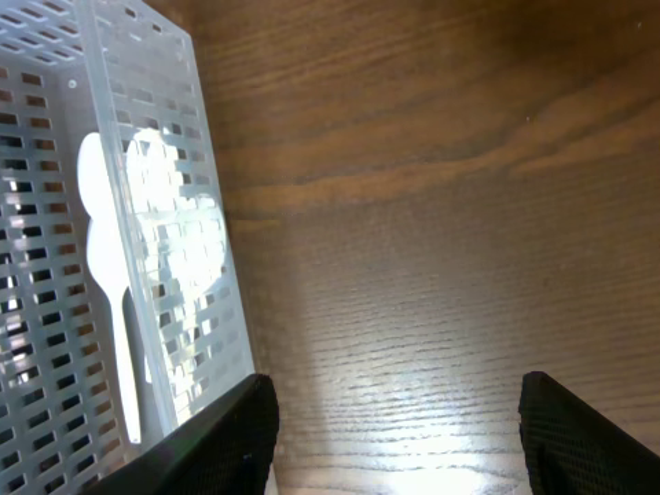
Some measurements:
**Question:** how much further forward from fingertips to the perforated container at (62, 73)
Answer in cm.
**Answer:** about 23.4 centimetres

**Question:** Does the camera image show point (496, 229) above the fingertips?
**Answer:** yep

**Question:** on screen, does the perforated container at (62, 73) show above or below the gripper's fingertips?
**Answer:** above

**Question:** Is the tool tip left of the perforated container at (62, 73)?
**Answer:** nope

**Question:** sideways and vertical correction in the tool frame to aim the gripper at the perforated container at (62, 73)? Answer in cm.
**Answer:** 21.4 centimetres to the left and 5.4 centimetres up

